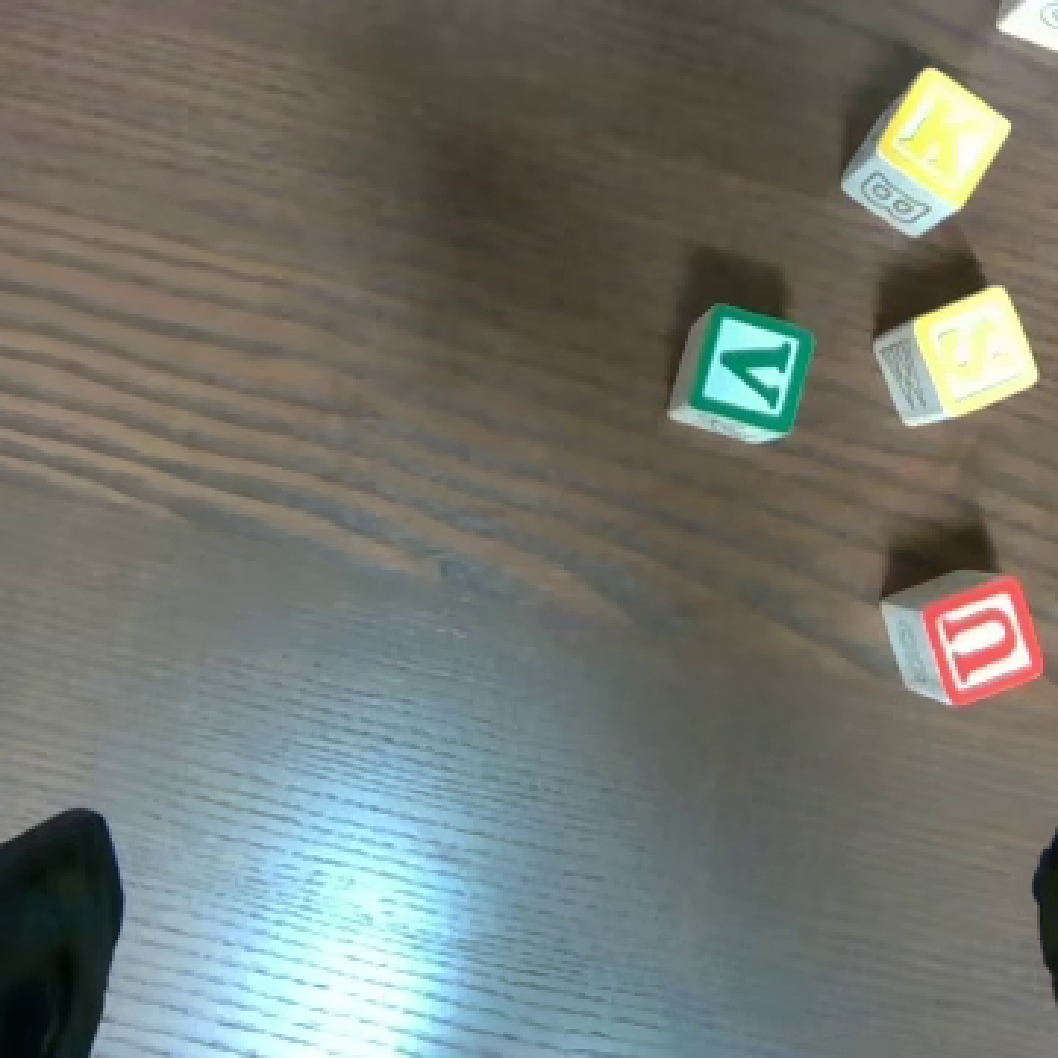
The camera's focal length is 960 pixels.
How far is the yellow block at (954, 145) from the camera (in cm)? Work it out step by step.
Real size ≈ 3.0 cm
Opposite edges: (899, 107), (986, 167)
Apparent size = √((986 - 899)² + (167 - 107)²) = 106 px
Depth = focal length × real size / apparent size = 960 × 3.0 / 106 = 27.2 cm
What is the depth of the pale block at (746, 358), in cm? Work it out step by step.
Real size ≈ 3.4 cm
Opposite edges: (725, 433), (760, 314)
Apparent size = √((760 - 725)² + (433 - 314)²) = 124 px
Depth = focal length × real size / apparent size = 960 × 3.4 / 124 = 26.3 cm
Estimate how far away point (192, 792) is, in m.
0.28
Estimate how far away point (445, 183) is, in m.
0.28
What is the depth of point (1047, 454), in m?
0.30
